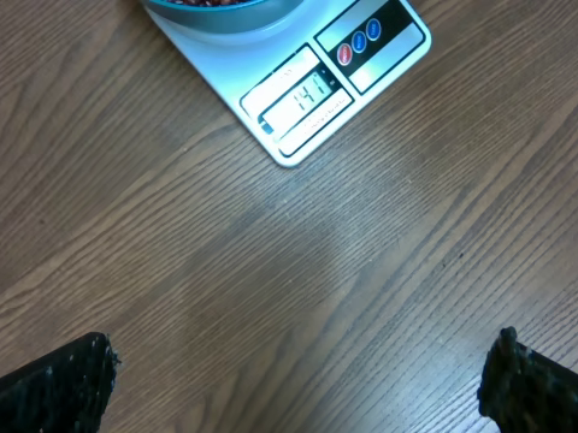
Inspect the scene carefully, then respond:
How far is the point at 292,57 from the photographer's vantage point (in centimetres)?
28.6

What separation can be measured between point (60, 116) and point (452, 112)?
1.011 feet

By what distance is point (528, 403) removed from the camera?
7.7 centimetres

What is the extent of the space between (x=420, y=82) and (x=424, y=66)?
1.3 cm

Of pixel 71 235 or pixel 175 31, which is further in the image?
pixel 71 235

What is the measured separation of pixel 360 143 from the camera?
305 millimetres

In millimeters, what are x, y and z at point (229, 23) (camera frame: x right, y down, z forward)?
(-35, -115, 234)

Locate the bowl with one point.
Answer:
(219,10)

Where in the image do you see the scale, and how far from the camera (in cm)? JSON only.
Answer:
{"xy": [316, 84], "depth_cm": 28.8}

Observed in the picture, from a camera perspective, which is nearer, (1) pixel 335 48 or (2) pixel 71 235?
(1) pixel 335 48

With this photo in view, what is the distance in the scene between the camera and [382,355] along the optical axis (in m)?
0.300

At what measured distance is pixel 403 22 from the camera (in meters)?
0.288

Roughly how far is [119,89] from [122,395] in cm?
23.8

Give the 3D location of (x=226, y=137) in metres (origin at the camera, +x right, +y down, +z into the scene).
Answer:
(-0.048, -0.061, 0.308)

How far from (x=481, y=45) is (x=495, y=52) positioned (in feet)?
0.042

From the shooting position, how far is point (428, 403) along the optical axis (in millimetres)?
298

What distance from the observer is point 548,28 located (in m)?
0.303

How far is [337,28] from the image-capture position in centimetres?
28.6
